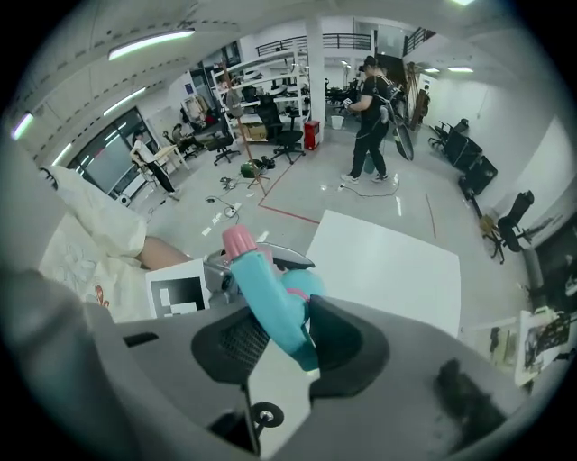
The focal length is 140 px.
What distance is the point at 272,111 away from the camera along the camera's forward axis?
82.81 inches

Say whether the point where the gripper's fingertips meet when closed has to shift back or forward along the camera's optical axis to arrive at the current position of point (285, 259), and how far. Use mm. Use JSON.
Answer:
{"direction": "forward", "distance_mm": 85}

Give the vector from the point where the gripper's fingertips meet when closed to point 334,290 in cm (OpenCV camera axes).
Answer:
(17.2, 18.2, 39.2)

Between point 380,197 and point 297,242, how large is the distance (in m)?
1.446

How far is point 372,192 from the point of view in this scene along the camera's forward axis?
6.188ft

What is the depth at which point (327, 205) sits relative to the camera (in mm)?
1814

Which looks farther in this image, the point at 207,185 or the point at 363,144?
the point at 207,185

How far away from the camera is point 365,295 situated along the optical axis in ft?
1.543

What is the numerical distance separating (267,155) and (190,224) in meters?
2.110

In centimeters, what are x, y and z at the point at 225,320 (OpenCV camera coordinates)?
(-3.7, 5.0, 6.3)

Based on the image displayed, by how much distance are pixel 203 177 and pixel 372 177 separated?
136.35 inches

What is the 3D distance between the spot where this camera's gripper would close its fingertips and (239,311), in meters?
0.042

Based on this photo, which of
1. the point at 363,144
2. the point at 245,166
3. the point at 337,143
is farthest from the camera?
the point at 337,143

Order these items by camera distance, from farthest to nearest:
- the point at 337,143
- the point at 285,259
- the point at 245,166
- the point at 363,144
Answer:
the point at 337,143
the point at 245,166
the point at 363,144
the point at 285,259

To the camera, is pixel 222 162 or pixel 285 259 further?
pixel 222 162

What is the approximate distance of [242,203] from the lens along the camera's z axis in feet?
6.574

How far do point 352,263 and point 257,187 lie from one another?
2.020 metres

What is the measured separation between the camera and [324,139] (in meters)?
3.026

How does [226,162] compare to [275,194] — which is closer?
[275,194]

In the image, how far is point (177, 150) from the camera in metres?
2.691

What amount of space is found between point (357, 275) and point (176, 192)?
371.1cm

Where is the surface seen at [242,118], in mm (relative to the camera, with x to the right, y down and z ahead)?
(-1343, -3081, 2954)

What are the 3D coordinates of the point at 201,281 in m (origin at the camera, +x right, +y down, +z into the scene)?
(-0.099, 0.055, 0.127)

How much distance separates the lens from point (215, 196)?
7.146ft

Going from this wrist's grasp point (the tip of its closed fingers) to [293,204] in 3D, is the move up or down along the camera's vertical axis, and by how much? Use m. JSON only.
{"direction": "up", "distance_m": 0.420}

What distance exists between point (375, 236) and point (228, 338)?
2.274 ft

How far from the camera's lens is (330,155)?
100.89 inches
